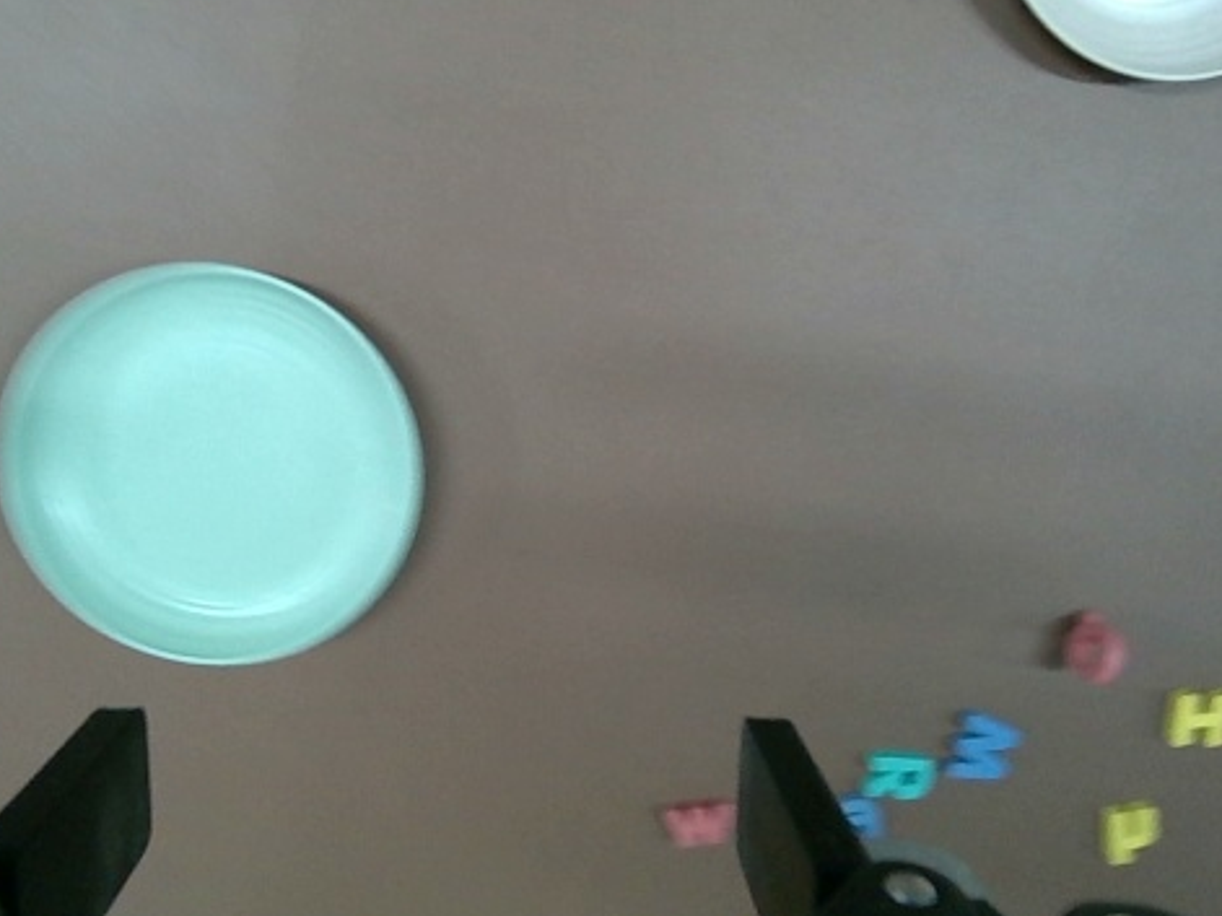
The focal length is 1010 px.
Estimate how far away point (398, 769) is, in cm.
54.7
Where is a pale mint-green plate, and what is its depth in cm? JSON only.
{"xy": [208, 439], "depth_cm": 50.5}
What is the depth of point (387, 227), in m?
0.496
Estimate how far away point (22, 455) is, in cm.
49.4
